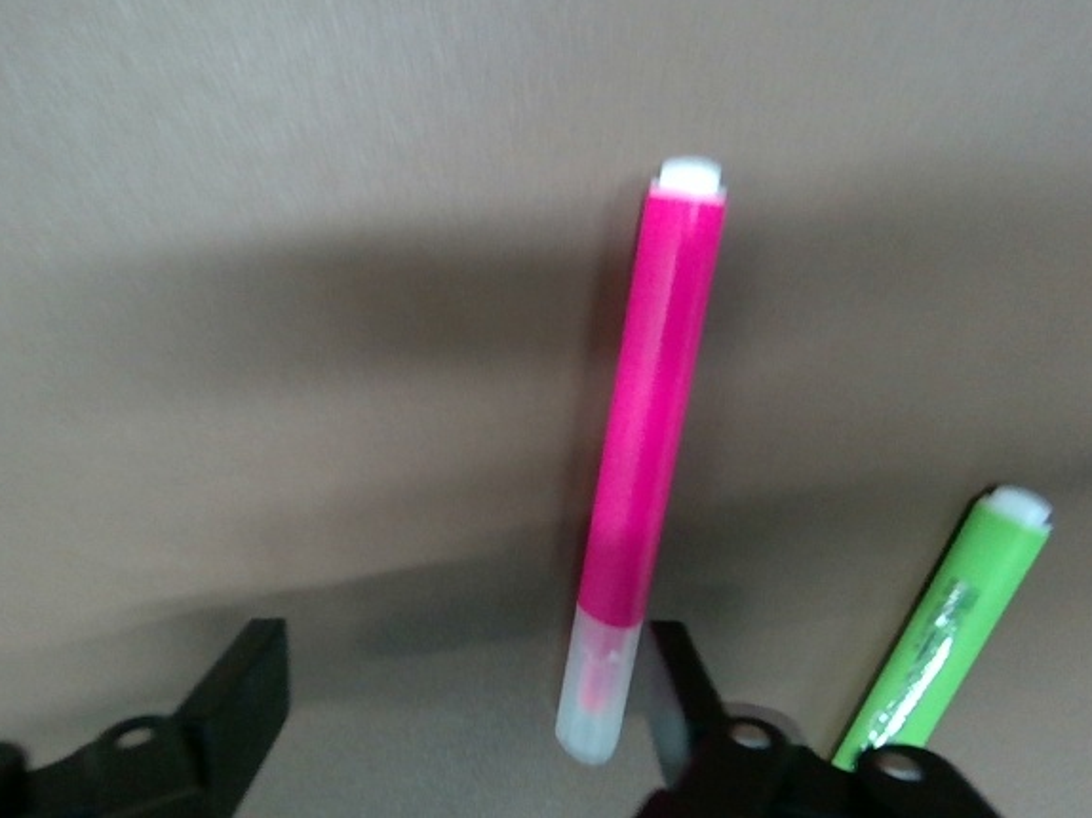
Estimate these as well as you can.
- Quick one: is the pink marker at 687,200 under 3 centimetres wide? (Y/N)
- Y
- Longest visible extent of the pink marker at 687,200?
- End to end, the pink marker at 687,200 spans about 13.4 centimetres.
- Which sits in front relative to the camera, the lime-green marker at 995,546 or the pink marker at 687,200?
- In the comparison between the lime-green marker at 995,546 and the pink marker at 687,200, the closer to the camera is the pink marker.
